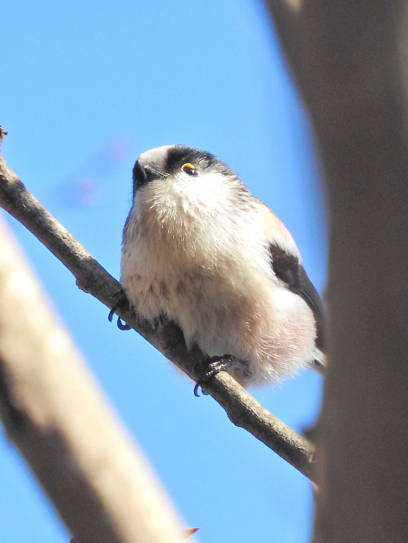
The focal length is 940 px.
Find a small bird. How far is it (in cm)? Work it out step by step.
Location: (219, 268)
Edge pixels: (139, 158), (293, 371)
Size in the image = √((293 - 139)² + (371 - 158)²) = 263 px
Physical size ≈ 6.2 cm
Depth = focal length × physical size / size in the image = 940 × 6.2 / 263 = 22.2 cm
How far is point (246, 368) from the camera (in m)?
0.228
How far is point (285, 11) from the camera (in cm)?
12.1
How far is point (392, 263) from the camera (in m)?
0.116
